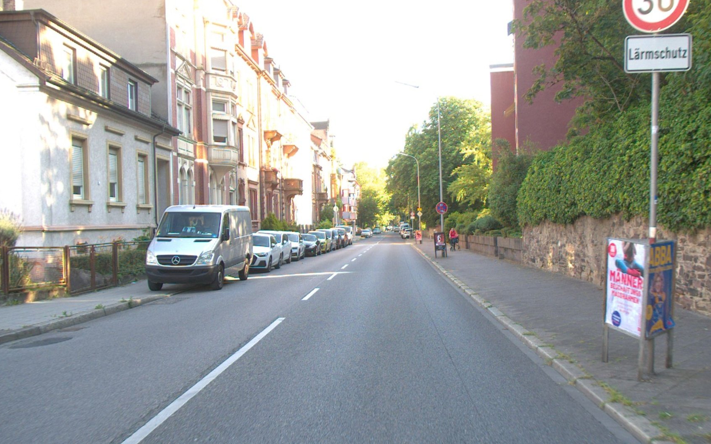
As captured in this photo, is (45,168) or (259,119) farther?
(259,119)

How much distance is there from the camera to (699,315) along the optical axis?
32.1 ft

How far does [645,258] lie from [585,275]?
4.14m

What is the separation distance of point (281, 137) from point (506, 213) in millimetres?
31586

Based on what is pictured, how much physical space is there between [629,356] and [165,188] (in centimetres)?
2717

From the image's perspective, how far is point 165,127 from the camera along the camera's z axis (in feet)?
96.4

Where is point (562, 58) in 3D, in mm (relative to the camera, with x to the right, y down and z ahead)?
(3830, -2889, 12375)

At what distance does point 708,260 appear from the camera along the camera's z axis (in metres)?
9.97

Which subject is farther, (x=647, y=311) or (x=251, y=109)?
(x=251, y=109)

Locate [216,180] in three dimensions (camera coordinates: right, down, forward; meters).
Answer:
(-7.91, -2.26, 38.74)

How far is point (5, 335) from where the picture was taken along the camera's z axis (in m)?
10.8

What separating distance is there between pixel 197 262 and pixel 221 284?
118 centimetres

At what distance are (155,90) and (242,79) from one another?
53.0 feet

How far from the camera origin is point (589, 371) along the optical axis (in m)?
6.91

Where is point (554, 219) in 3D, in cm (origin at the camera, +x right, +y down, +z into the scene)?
(558, -6, 1878)

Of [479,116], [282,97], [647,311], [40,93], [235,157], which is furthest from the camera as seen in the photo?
[479,116]

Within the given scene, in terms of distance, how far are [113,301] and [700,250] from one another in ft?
40.2

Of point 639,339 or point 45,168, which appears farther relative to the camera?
point 45,168

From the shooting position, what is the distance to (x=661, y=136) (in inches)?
421

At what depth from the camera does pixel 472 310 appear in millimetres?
12646

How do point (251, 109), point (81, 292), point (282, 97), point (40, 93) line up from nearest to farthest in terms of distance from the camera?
point (81, 292) → point (40, 93) → point (251, 109) → point (282, 97)

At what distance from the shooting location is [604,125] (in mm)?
16484

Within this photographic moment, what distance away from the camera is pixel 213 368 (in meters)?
7.61
